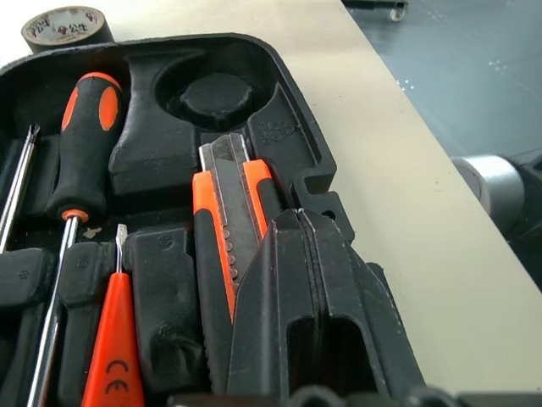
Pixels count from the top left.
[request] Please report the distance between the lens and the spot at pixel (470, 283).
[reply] Roughly 12.7 cm from the viewpoint.
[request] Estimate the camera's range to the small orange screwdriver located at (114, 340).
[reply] About 9.2 cm.
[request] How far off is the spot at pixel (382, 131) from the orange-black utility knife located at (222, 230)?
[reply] My estimate is 11.1 cm.
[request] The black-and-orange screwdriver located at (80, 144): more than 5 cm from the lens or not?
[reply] Yes.
